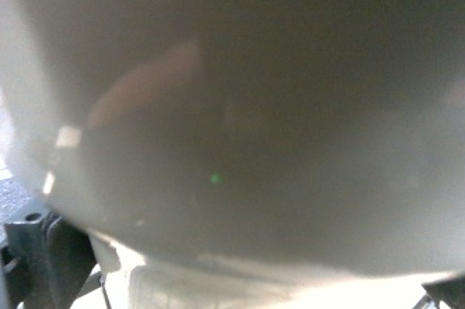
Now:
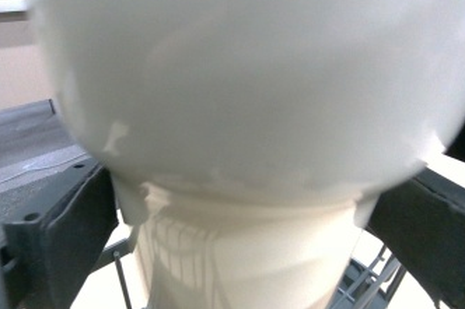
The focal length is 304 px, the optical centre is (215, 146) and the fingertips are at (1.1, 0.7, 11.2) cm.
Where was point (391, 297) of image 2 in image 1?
out of view
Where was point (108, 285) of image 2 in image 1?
[93, 308]
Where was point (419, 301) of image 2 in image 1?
out of view
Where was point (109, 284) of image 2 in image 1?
[95, 306]
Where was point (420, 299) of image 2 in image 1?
out of view
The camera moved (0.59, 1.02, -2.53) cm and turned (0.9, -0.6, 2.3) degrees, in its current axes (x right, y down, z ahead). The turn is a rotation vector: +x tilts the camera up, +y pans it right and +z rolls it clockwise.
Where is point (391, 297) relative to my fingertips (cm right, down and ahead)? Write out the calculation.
In image 1: out of view, so can't triangulate
Depth ≈ 24.5 cm
Right of the camera ≈ 14.3 cm
Down from the camera ≈ 12.3 cm
From the fingertips = (right, down, depth) - fingertips = (14.3, 12.3, 24.5) - (1.1, 0.7, 11.2) = (13.2, 11.6, 13.3) cm
Between the fingers? no
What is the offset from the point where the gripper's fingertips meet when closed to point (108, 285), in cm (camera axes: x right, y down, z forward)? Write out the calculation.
In image 1: (93, 308)
Lens distortion: small
Without the rotation = (93, 308) rotated by (-0.9, 0.6, -2.3) degrees = (102, 318)
Shift in y = 318 - 285 = 33 px
Pixels from centre = 318 - 146 = 172 px
Depth = (focal length × move down - pixels from centre × move ahead) / shift = (304 × 1.02 - 172 × (-2.53)) / 33 = (310.08 - (-435.16)) / 33 = 745.24 / 33 = 22.6 cm
Right of the camera ≈ -8.0 cm
Down from the camera ≈ 10.5 cm
From the fingertips = (right, down, depth) - fingertips = (-8.0, 10.5, 22.6) - (1.1, 0.7, 11.2) = (-9.1, 9.8, 11.4) cm
Between the fingers? no
